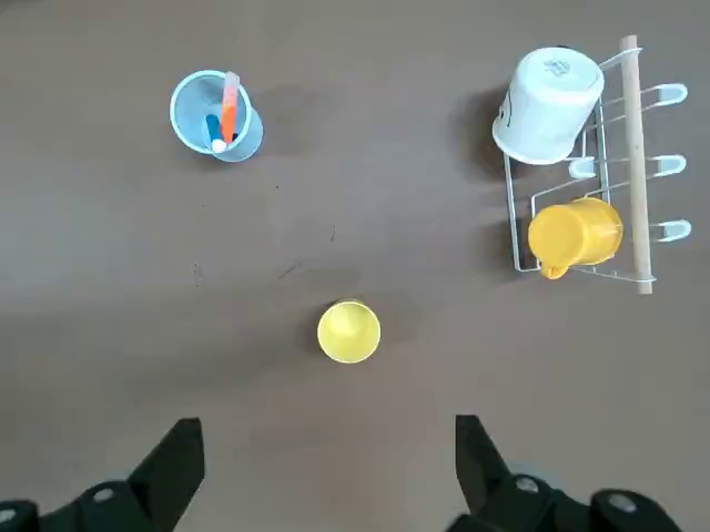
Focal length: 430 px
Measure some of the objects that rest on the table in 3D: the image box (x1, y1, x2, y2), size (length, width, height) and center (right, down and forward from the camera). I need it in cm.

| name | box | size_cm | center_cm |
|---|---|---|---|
| yellow cup | [317, 299, 381, 364] | [7.4, 7.2, 6.3] | [-0.8, 8.2, 56.6] |

